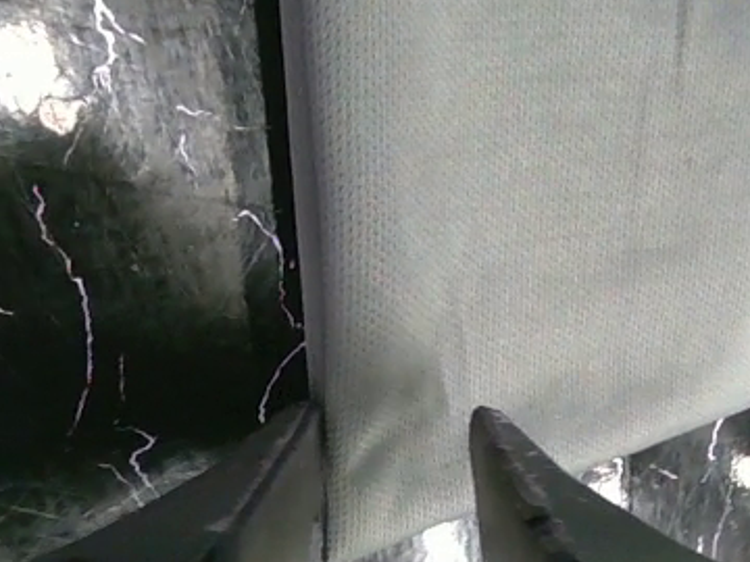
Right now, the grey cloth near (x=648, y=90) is 9 cm from the gripper tips.
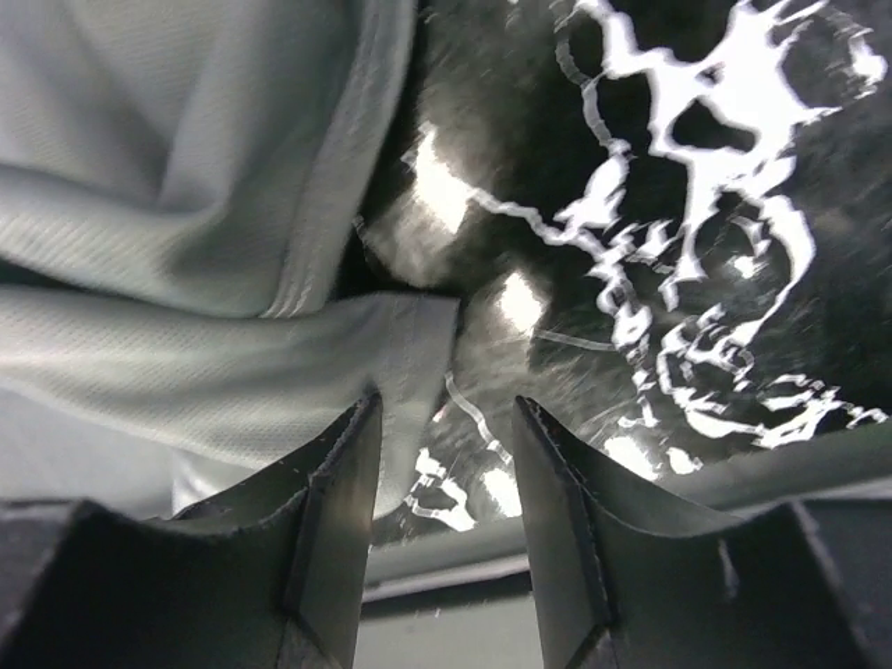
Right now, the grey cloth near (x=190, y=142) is 9 cm from the gripper tips.
